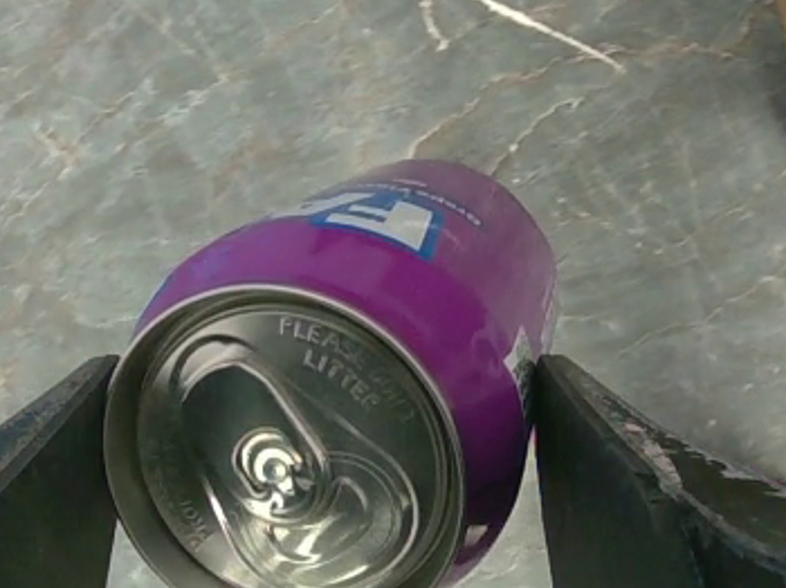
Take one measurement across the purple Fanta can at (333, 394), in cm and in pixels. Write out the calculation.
Actual size: about 6.0 cm
Opposite edges: (126, 353), (529, 433)
Size in pixels = sqrt((529 - 126)^2 + (433 - 353)^2) = 411 px
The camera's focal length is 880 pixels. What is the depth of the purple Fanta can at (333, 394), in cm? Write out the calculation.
Depth = focal length * actual size / size in pixels = 880 * 6.0 / 411 = 12.8 cm
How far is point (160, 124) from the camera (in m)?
0.305
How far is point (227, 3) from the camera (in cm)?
29.3
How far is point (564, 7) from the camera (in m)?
0.263
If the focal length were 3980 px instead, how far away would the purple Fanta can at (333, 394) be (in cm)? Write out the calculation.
Depth = focal length * actual size / size in pixels = 3980 * 6.0 / 411 = 58.1 cm
